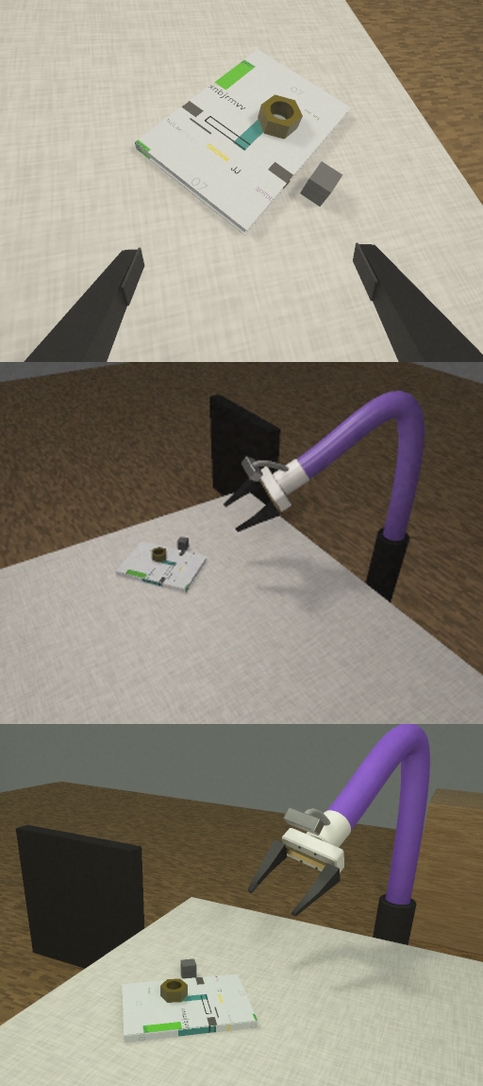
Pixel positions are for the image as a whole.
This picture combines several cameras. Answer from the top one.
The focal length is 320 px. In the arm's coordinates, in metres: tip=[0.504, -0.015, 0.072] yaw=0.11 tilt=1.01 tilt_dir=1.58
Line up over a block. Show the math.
Block: at (321, 184)
Going straight down, the gripper lands at: (221, 307)
Offset right in the image ≈ 0.087 m
Offset up in the image ≈ 0.102 m
Image right, in the arm's axes = (cos(yaw), sin(yaw)) = (cos(0.11), sin(0.11)) = (0.994, 0.110)
Image up, in the arm's axes = (-sin(yaw), cos(yaw)) = (-0.110, 0.994)
Move = offset right × image right + offset up × image up = 0.087 × (0.994, 0.110) + 0.102 × (-0.110, 0.994) = (0.075, 0.111) m
Goal = tip + move = (0.504, -0.015) + (0.075, 0.111) = (0.579, 0.096) m
Length of the move = √(0.075² + 0.111²) = 0.134 m
Lined up already (within 0.02 m)? 0.134 ≥ 0.02, so no
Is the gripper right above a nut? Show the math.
Nut: at (280, 109)
Going straight down, the gripper lands at: (221, 307)
Offset right in the image ≈ 0.058 m
Offset up in the image ≈ 0.197 m
Image right, in the arm's axes = (cos(yaw), sin(yaw)) = (cos(0.11), sin(0.11)) = (0.994, 0.110)
Image up, in the arm's axes = (-sin(yaw), cos(yaw)) = (-0.110, 0.994)
Move = offset right × image right + offset up × image up = 0.058 × (0.994, 0.110) + 0.197 × (-0.110, 0.994) = (0.036, 0.202) m
Goal = tip + move = (0.504, -0.015) + (0.036, 0.202) = (0.540, 0.187) m
Length of the move = √(0.036² + 0.202²) = 0.205 m
Lined up (within 0.02 m)? 0.205 ≥ 0.02, so no
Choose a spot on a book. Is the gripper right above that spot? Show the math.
Book: at (235, 141)
Going straight down, the gripper lands at: (221, 307)
Offset right in the image ≈ 0.009 m
Offset up in the image ≈ 0.156 m
Image right, in the arm's axes = (cos(yaw), sin(yaw)) = (cos(0.11), sin(0.11)) = (0.994, 0.110)
Image up, in the arm's axes = (-sin(yaw), cos(yaw)) = (-0.110, 0.994)
Move = offset right × image right + offset up × image up = 0.009 × (0.994, 0.110) + 0.156 × (-0.110, 0.994) = (-0.008, 0.156) m
Goal = tip + move = (0.504, -0.015) + (-0.008, 0.156) = (0.496, 0.141) m
Length of the move = √((-0.008)² + 0.156²) = 0.156 m
Lined up (within 0.02 m)? 0.156 ≥ 0.02, so no
